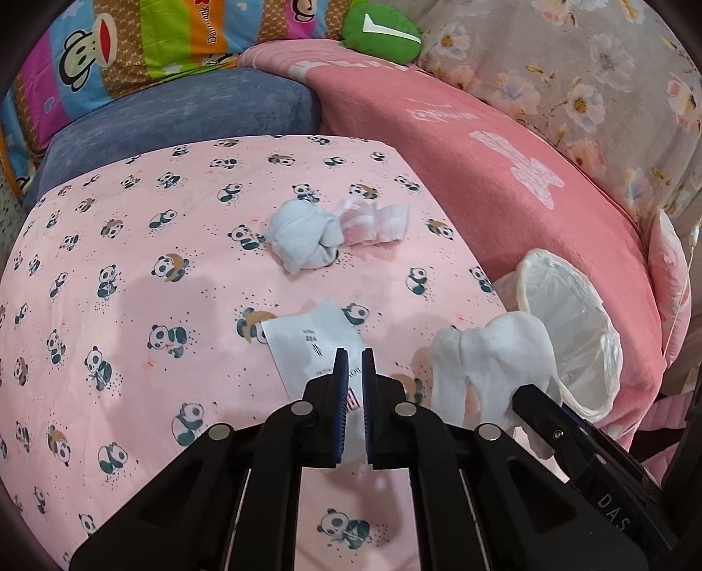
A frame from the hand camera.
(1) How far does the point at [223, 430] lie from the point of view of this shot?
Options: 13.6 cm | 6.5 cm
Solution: 6.5 cm
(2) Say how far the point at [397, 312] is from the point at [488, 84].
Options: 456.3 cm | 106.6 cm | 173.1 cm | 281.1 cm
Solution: 106.6 cm
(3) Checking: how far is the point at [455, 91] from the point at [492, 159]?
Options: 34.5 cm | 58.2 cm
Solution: 58.2 cm
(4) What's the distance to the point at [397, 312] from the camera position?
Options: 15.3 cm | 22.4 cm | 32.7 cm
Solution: 22.4 cm
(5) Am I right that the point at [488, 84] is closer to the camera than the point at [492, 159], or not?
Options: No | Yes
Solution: No
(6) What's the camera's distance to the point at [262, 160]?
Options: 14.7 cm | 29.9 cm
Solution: 29.9 cm
